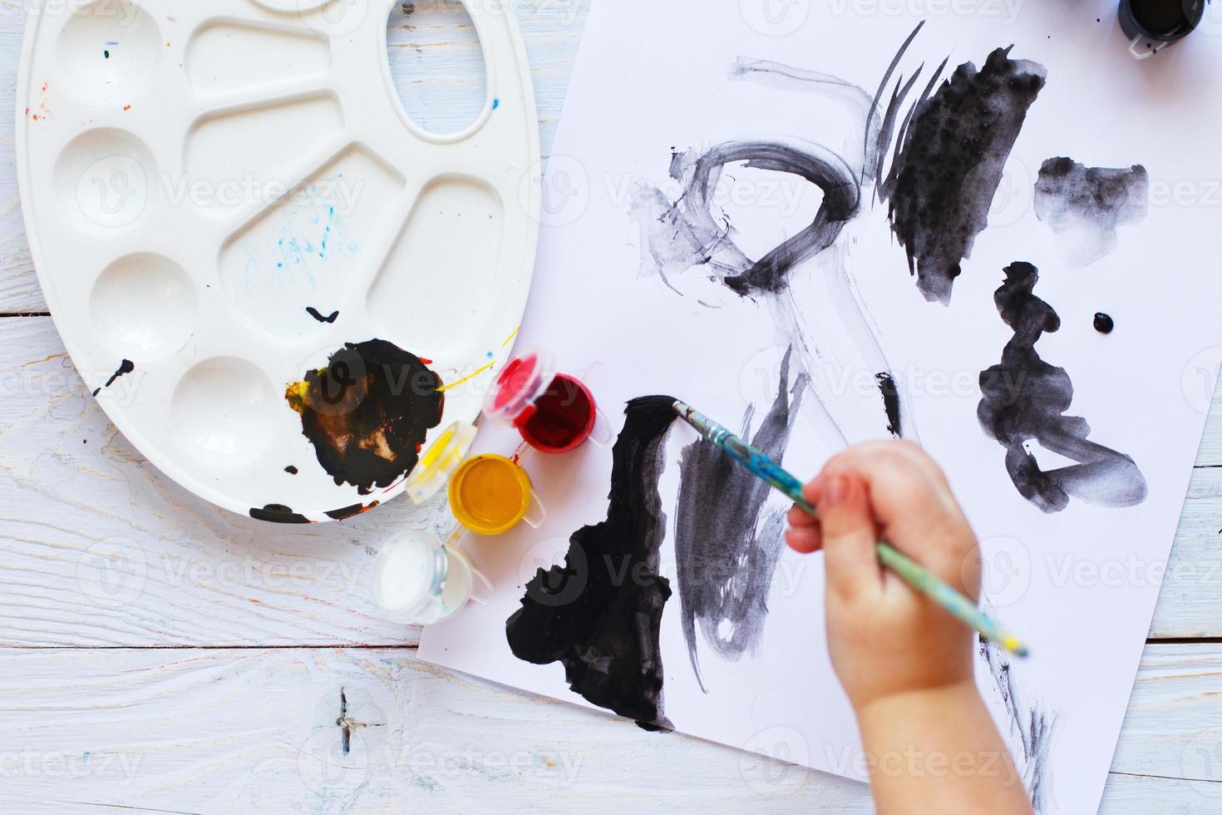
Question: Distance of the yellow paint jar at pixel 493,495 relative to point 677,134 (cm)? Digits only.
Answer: 13.4

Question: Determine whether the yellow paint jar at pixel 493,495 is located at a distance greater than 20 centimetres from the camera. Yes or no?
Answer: Yes.

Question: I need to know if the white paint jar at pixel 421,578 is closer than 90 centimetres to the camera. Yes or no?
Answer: Yes.

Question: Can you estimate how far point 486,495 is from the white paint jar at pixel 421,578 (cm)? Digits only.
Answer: 3.5

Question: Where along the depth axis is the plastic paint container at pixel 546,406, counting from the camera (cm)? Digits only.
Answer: 38.4

